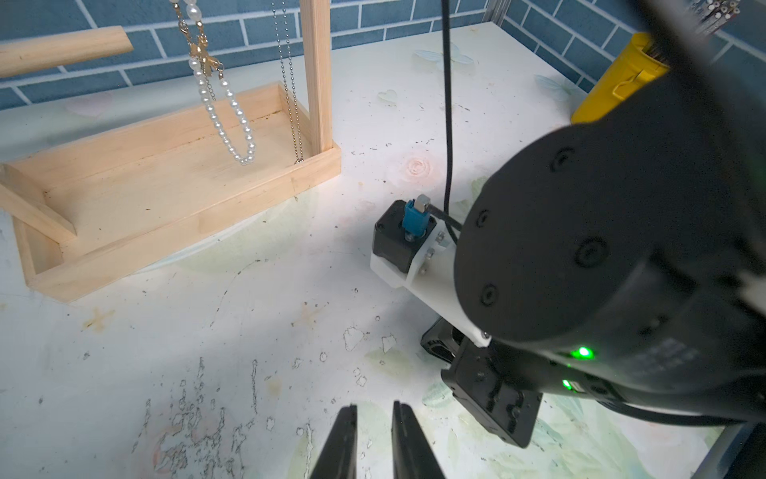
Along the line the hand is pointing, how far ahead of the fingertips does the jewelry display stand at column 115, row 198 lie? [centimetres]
22.7 cm
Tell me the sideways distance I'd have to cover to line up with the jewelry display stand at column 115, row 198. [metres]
Left: 0.283 m
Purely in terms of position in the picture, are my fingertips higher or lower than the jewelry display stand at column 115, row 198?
Lower
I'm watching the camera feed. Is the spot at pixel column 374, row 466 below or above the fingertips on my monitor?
Below
